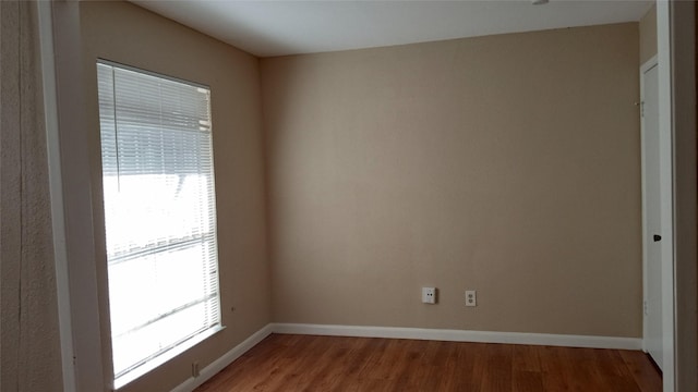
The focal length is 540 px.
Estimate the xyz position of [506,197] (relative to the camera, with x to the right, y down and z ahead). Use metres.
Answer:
(1.26, 0.01, 4.30)

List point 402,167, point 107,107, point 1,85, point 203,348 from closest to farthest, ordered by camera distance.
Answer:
point 1,85 < point 107,107 < point 203,348 < point 402,167

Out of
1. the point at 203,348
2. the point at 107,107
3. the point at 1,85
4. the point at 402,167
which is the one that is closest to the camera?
the point at 1,85

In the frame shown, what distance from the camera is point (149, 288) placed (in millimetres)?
3207

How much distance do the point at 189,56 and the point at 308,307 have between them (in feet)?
7.78

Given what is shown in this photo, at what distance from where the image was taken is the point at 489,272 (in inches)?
172

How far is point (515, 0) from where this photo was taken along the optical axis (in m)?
3.33

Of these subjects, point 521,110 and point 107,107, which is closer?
point 107,107

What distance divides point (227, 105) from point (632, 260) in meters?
3.31

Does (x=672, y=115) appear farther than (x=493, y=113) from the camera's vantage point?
No

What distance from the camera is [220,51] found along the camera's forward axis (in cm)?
409

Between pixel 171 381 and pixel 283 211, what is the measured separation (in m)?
1.85

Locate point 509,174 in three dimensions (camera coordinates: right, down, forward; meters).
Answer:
(1.28, -0.17, 4.28)

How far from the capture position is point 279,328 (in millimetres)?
4871

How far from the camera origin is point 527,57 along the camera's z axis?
4207mm

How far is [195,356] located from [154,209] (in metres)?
1.10

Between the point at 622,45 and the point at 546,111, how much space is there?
0.71 meters

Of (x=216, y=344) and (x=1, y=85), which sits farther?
(x=216, y=344)

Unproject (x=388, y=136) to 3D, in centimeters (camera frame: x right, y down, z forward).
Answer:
(33, -50, 453)

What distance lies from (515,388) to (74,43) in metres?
3.23

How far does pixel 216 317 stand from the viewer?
400 cm

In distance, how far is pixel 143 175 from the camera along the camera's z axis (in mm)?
3137

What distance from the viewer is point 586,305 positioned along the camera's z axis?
4191 mm
